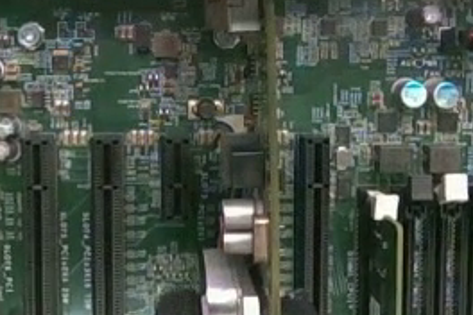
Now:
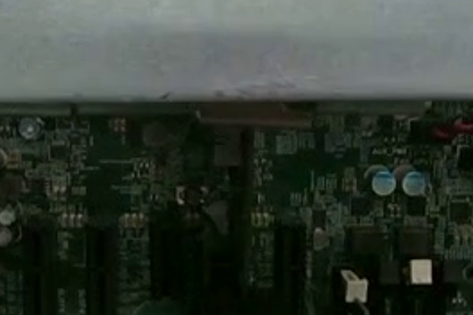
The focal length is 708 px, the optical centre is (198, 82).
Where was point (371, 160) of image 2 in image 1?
[399, 72]
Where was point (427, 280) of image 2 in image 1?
[462, 196]
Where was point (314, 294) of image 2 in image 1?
[338, 218]
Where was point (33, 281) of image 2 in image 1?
[33, 203]
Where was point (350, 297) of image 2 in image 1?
[379, 215]
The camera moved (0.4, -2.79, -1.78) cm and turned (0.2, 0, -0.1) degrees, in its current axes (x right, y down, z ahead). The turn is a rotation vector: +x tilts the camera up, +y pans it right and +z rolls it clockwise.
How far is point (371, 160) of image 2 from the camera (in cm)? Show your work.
In image 1: (399, 72)
Lens distortion: small
With the camera's turn undone = (399, 72) rotated by (-0.2, 0, 0.1) degrees = (399, 75)
Parallax in y = 75 - 160 = -85 px
Pixels from centre = 75 - 82 = -7 px
Depth = (focal length * move down - pixels from centre * move ahead) / parallax = (708 * (-2.79) - (-7) * (-1.78)) / (-85) = (-1975.32 - 12.46) / (-85) = -1987.78 / (-85) = 23.4 cm
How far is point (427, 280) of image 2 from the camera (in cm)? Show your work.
In image 1: (462, 196)
Lens distortion: small
With the camera's turn undone = (462, 196) rotated by (-0.2, 0, 0.1) degrees = (462, 199)
Parallax in y = 199 - 280 = -81 px
Pixels from centre = 199 - 82 = 117 px
Depth = (focal length * move down - pixels from centre * move ahead) / parallax = (708 * (-2.79) - 117 * (-1.78)) / (-81) = (-1975.32 - (-208.26)) / (-81) = -1767.06 / (-81) = 21.8 cm
